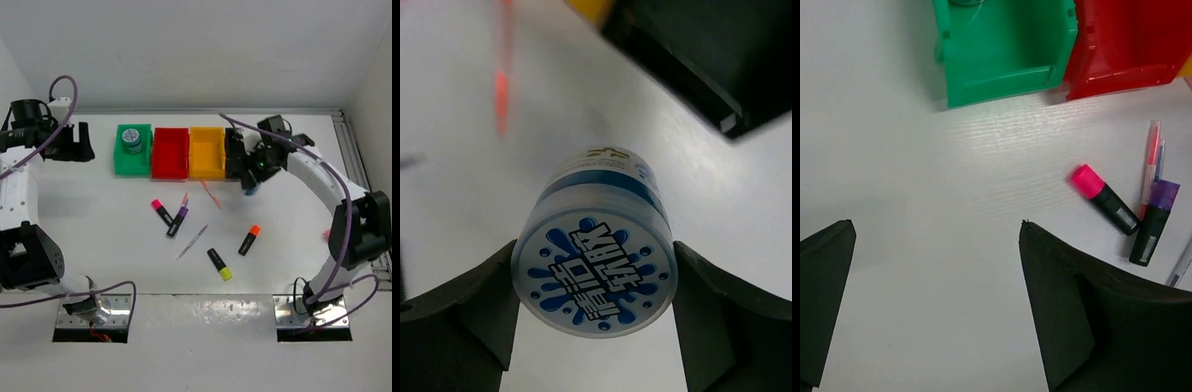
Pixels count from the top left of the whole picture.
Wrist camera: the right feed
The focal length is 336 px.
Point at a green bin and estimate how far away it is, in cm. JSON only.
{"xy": [1005, 42], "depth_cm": 36.2}
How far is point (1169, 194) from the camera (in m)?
0.383
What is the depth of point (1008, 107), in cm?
37.3
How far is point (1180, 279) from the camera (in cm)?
42.0
